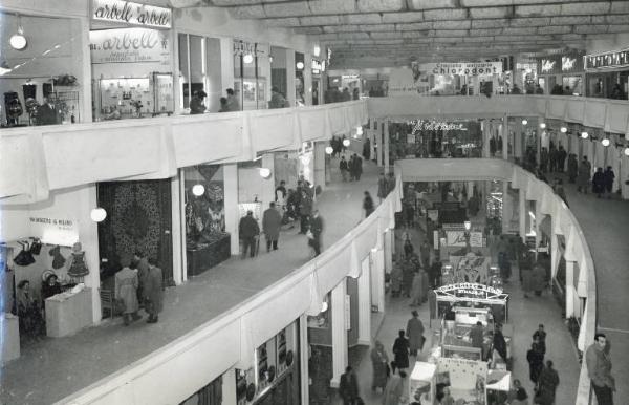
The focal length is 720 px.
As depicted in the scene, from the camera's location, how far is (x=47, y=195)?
1177 cm

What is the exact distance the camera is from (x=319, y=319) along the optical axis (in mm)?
21359

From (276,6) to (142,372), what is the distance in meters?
14.8

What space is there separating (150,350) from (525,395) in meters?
8.26

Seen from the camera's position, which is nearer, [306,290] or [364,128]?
[306,290]

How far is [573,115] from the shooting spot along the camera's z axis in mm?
29453

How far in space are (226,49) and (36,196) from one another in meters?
11.7

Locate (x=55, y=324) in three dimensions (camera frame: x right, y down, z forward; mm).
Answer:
(-5118, 2409, 14141)

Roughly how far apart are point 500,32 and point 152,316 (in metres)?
20.0

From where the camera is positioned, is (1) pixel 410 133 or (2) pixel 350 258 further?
(1) pixel 410 133

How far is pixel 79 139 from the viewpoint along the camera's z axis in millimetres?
12562

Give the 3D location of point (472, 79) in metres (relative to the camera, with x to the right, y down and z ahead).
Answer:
(11.18, -8.73, 50.78)

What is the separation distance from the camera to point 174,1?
18.6 meters

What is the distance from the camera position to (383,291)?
2681cm

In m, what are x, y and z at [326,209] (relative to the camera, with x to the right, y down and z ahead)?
(0.47, 0.27, 27.98)

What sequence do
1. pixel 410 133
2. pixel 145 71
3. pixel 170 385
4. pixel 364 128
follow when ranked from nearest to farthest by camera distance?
pixel 170 385, pixel 145 71, pixel 410 133, pixel 364 128

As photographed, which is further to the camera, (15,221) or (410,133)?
(410,133)

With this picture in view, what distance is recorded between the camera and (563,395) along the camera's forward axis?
18922 millimetres

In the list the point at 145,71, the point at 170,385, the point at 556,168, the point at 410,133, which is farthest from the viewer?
the point at 410,133

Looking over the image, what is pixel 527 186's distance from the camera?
113 ft

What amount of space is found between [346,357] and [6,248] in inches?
405

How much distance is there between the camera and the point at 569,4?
71.2ft

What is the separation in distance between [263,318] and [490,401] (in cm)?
662
